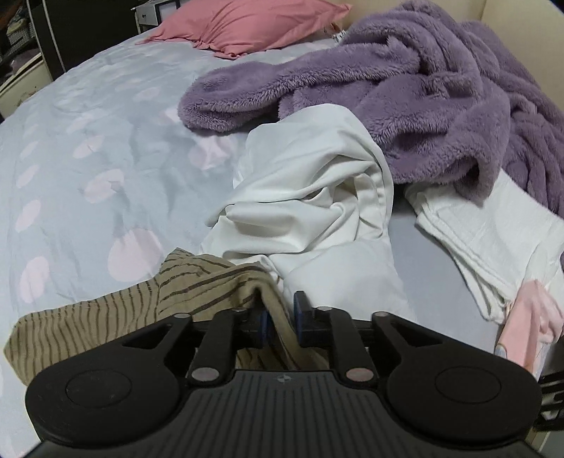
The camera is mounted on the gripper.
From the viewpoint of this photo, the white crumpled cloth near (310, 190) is 0.19 m away.
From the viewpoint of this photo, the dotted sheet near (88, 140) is 0.33 m away.
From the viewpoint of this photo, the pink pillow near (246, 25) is 0.47 m away.
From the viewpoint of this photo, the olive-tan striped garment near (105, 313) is 0.18 m away.
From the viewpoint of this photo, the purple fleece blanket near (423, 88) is 0.23 m away.
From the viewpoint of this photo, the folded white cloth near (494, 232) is 0.23 m away.
